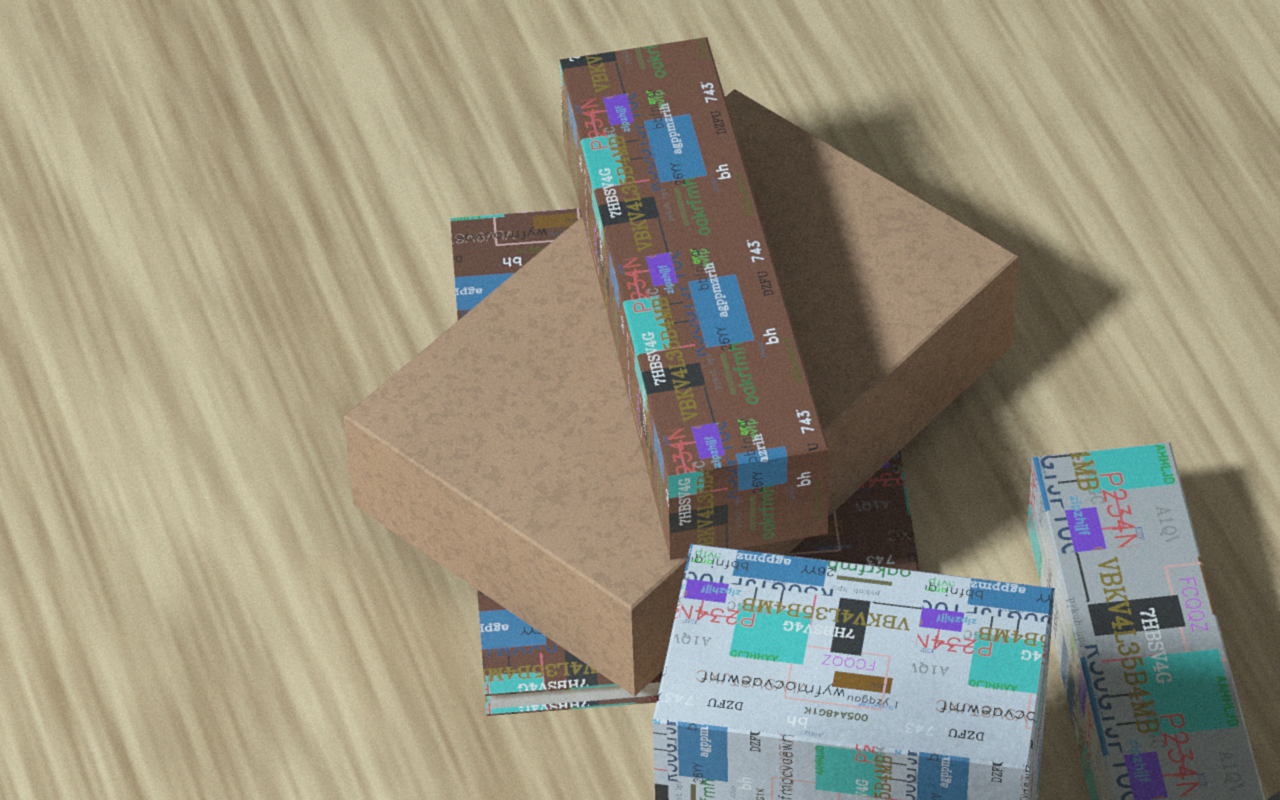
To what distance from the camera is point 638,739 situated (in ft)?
4.28

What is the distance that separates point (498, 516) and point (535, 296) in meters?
0.09

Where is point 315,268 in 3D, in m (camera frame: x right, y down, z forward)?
(-0.110, -0.044, 1.436)

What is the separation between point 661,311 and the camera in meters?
1.29

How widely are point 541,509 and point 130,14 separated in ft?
1.06

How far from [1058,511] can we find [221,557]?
0.27 m

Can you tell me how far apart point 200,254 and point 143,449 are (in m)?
0.09

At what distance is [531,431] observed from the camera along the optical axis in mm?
1313

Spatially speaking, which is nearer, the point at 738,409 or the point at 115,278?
the point at 738,409

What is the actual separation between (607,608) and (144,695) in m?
0.15

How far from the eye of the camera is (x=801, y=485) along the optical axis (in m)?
1.26

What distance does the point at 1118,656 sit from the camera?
127.4cm

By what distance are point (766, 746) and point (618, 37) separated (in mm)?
458

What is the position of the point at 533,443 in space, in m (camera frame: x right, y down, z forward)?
(-0.033, 0.013, 1.310)

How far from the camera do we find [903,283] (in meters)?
1.35

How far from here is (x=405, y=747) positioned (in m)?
1.30

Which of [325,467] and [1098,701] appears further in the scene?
[325,467]

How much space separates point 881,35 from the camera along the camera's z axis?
4.935 feet

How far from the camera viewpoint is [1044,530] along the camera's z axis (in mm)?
1318

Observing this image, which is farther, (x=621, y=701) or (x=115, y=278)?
(x=115, y=278)

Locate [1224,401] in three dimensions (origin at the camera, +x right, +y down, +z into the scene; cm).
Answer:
(19.1, 0.0, 138.8)
